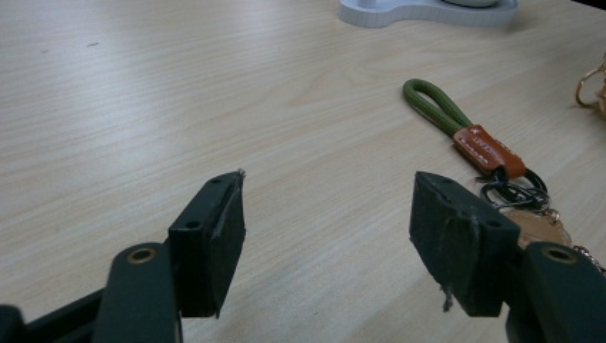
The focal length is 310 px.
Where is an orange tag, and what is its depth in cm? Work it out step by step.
Position in the image: (482, 149)
Edge pixels: (459, 131), (515, 176)
Span in pixels = √((515 − 459)² + (176 − 131)²) = 72 px
Physical span ≈ 4.1 cm
Distance from the camera = focal length × physical span ÷ span in pixels = 310 × 4.1 ÷ 72 = 17.7 cm
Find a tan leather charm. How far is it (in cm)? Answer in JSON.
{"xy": [542, 229], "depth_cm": 14.6}
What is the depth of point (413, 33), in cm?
32.1
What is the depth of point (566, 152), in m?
0.202
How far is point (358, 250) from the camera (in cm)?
13.8
